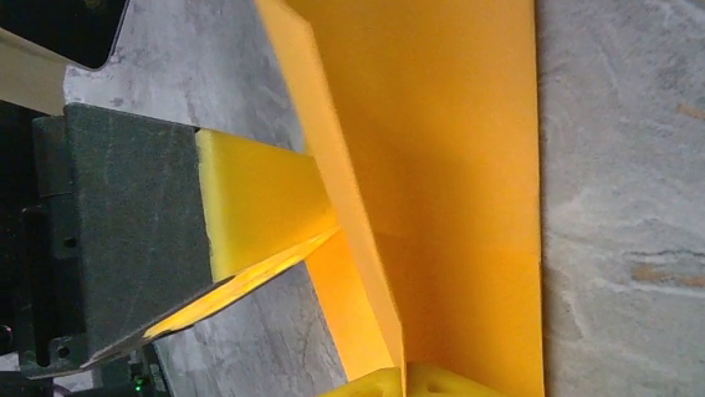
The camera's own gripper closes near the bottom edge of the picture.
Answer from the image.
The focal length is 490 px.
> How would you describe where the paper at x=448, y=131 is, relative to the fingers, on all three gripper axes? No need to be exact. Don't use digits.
right one centimetre; up five centimetres; forward one centimetre
